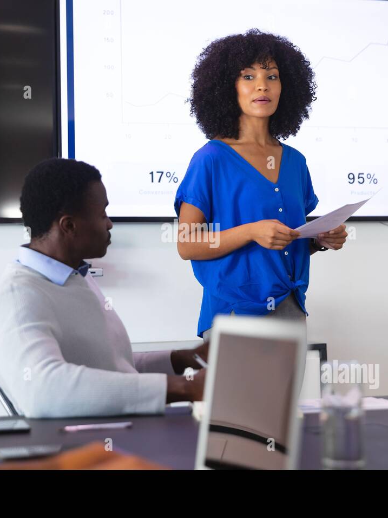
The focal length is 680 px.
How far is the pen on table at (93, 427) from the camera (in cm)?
113.7
